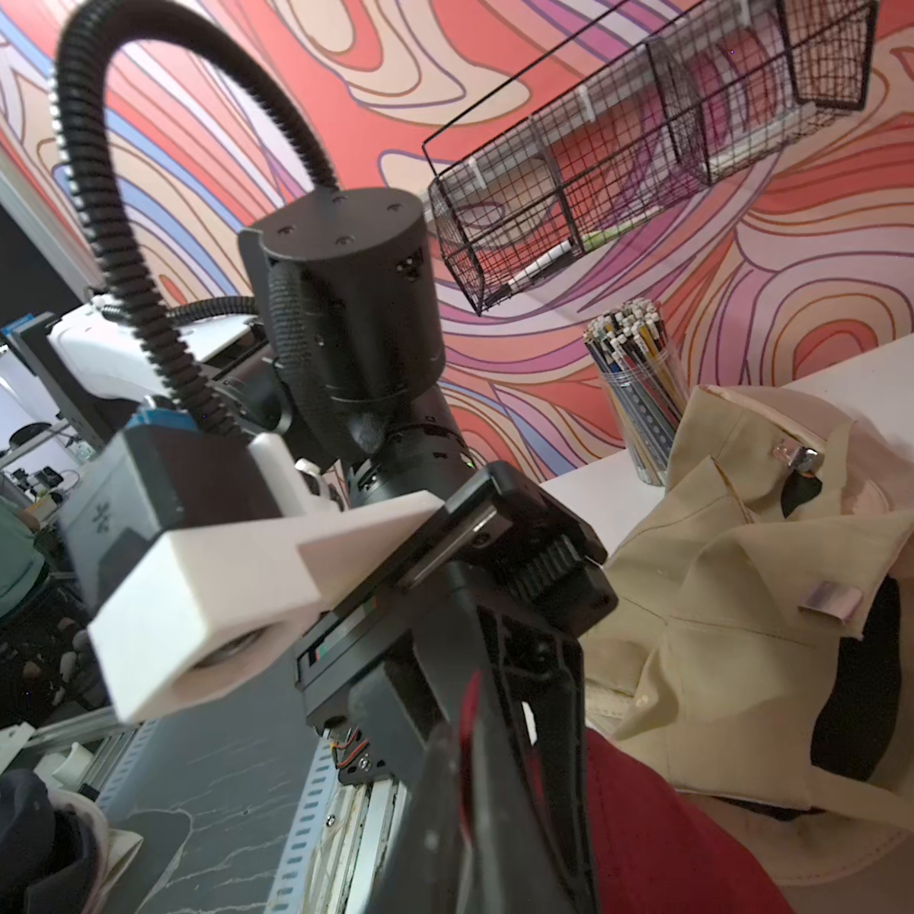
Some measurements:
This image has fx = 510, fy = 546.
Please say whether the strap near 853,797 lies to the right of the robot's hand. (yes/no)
yes
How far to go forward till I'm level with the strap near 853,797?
Approximately 3.1 inches.
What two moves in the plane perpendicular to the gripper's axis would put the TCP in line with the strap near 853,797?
Right 6.6 inches, down 5.4 inches.
